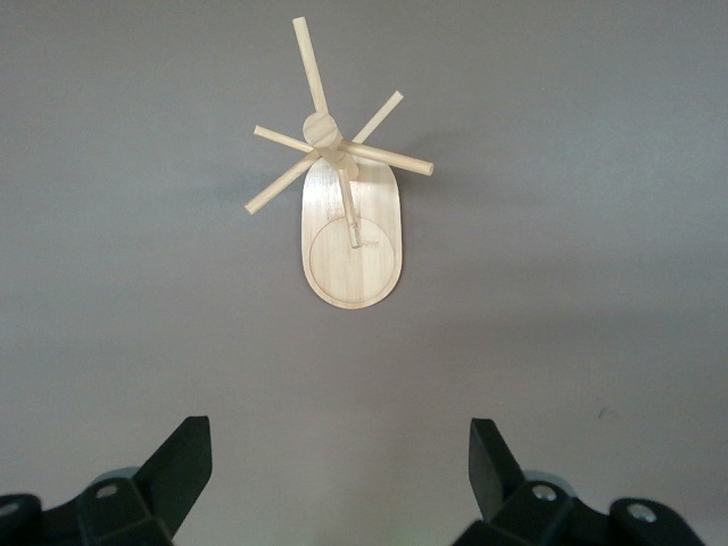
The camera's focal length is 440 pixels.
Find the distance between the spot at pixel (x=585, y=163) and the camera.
about 0.591 meters
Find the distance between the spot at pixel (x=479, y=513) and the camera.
about 0.662 meters
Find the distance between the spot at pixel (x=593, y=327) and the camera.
about 0.619 meters
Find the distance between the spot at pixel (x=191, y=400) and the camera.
about 0.652 meters
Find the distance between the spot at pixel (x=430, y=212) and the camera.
about 0.606 meters
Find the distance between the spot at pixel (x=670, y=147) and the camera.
about 0.585 meters
